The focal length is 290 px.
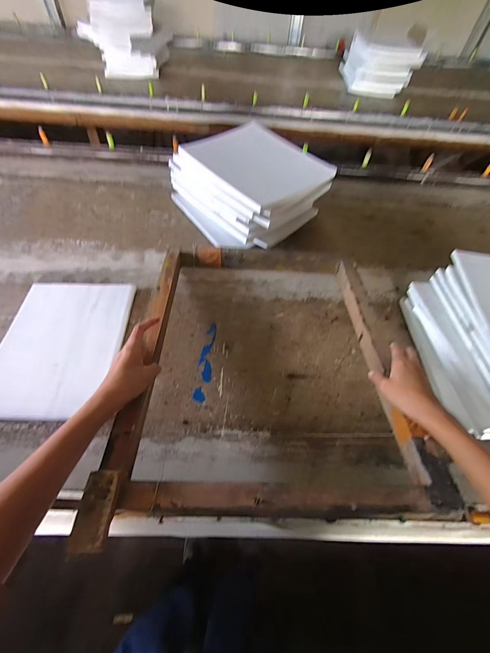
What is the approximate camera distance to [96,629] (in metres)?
0.93

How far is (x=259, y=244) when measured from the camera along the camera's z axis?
646 millimetres

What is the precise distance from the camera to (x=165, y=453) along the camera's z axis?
44.0 cm

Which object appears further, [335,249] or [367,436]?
[335,249]

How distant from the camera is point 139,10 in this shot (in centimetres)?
110.2

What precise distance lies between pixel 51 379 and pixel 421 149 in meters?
1.50

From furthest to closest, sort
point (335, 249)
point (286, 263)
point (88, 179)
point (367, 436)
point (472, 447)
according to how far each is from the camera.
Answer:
point (88, 179)
point (335, 249)
point (286, 263)
point (367, 436)
point (472, 447)

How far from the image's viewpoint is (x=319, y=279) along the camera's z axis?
651 millimetres

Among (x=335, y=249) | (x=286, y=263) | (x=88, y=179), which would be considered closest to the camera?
(x=286, y=263)

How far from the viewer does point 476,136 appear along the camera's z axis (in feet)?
3.82

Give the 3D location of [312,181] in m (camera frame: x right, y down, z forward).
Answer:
(0.143, -0.308, 0.623)

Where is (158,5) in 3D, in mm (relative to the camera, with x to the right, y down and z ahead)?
(-458, -1712, 1562)

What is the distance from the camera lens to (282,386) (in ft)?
1.68

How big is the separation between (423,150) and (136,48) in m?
1.25

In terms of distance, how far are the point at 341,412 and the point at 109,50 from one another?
1.61 meters

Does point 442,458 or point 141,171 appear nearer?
point 442,458

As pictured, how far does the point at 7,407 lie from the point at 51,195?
590 millimetres

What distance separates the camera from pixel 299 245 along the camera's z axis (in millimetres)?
740

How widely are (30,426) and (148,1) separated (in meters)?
1.52

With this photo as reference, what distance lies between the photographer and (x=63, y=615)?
2.977 feet

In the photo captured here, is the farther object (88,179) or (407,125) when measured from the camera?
(407,125)

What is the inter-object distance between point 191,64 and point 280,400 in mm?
1664

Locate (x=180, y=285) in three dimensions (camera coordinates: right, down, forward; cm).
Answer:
(-13.7, -8.8, 62.2)
